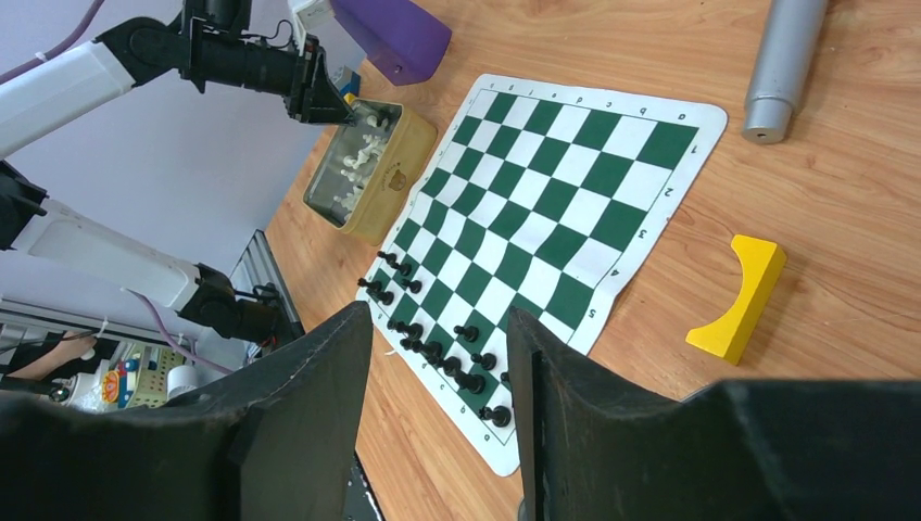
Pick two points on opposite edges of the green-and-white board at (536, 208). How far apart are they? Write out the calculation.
Physical size ≈ 33.4 cm
Edges: (427, 387), (609, 91)
Apparent size = √((609 − 427)² + (387 − 91)²) = 347 px
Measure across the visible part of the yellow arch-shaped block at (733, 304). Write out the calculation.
Physical size ≈ 7.4 cm
Edges: (711, 352), (764, 240)
Apparent size = √((764 − 711)² + (352 − 240)²) = 124 px
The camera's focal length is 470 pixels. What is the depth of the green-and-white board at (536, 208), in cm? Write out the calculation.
Depth = focal length × physical size ÷ apparent size = 470 × 33.4 ÷ 347 = 45.2 cm
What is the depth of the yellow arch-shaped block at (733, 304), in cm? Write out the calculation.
Depth = focal length × physical size ÷ apparent size = 470 × 7.4 ÷ 124 = 28.0 cm
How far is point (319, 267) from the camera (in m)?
0.730
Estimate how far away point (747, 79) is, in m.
0.343
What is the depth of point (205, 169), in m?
0.884
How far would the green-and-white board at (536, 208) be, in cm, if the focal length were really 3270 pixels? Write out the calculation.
Depth = focal length × physical size ÷ apparent size = 3270 × 33.4 ÷ 347 = 314.7 cm
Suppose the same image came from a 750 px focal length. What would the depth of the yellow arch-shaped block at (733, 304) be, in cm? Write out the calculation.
Depth = focal length × physical size ÷ apparent size = 750 × 7.4 ÷ 124 = 44.8 cm
